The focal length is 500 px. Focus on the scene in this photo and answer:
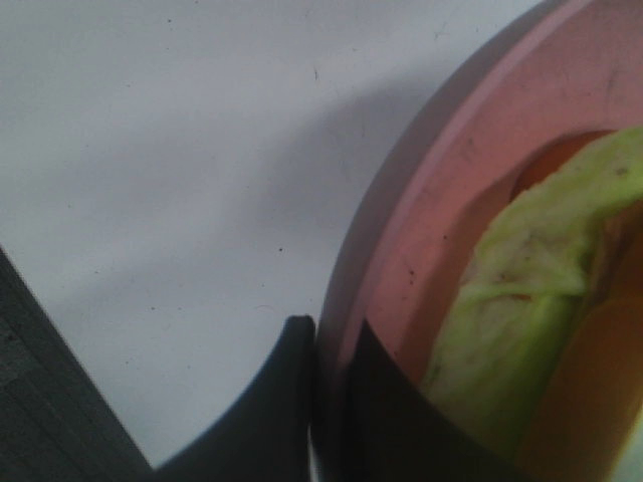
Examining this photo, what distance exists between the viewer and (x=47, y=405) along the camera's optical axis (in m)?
0.89

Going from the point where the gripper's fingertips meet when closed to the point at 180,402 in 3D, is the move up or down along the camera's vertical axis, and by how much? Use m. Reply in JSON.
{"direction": "down", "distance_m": 0.068}

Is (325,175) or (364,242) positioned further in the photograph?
(325,175)

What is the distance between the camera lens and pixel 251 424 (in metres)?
0.07

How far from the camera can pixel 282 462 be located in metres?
0.06

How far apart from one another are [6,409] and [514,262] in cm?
99.0

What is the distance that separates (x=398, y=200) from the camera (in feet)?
0.30

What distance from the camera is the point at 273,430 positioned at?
0.235 feet

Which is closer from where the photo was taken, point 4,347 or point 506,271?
point 506,271

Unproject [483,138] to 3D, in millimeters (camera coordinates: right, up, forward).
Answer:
(40, 21, 125)

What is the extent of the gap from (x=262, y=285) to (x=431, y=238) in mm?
171

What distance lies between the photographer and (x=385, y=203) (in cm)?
9.5

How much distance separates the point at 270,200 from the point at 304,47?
0.264ft

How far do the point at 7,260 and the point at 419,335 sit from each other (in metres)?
0.18

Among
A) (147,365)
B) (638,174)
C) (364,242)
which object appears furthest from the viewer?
(147,365)

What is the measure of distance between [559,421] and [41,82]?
216mm

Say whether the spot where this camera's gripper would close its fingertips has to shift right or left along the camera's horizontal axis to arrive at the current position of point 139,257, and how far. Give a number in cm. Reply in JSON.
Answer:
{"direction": "left", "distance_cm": 8.9}

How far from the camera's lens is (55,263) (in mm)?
228

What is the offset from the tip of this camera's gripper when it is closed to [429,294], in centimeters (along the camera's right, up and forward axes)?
(2.8, 1.3, 0.9)

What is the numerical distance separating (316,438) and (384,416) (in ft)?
0.10

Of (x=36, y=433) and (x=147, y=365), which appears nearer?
(x=147, y=365)

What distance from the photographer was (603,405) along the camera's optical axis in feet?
0.34

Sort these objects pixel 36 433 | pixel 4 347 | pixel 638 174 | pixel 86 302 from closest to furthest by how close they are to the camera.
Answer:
pixel 638 174
pixel 86 302
pixel 4 347
pixel 36 433

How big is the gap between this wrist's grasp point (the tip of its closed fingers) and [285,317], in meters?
0.18

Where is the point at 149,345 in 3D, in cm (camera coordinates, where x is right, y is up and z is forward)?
(-8.9, -6.4, 26.0)

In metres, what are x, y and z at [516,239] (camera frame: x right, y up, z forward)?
(0.047, -0.004, 0.121)

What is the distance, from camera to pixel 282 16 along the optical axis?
246mm
